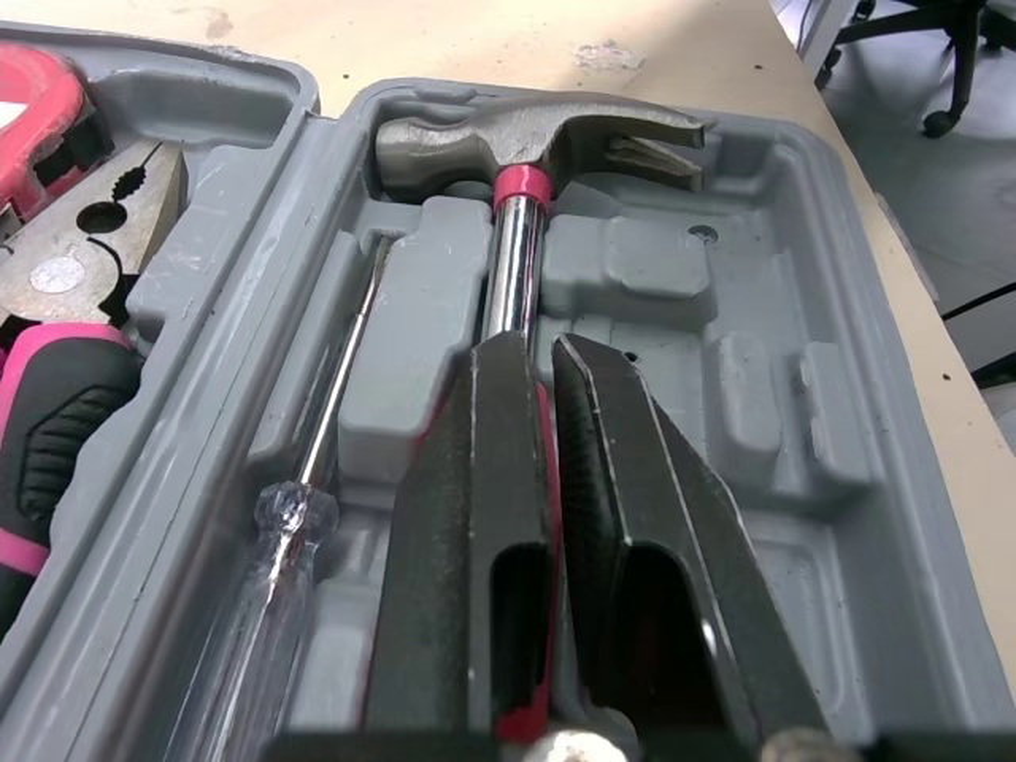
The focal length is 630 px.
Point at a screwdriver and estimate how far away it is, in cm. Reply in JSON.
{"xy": [230, 715], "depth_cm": 8.4}
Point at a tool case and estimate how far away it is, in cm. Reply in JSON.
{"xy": [738, 292], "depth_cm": 13.8}
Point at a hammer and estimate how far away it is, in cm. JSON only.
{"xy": [527, 143], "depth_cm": 14.7}
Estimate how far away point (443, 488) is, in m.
0.07
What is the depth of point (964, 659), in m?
0.08
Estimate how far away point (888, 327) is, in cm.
11.9
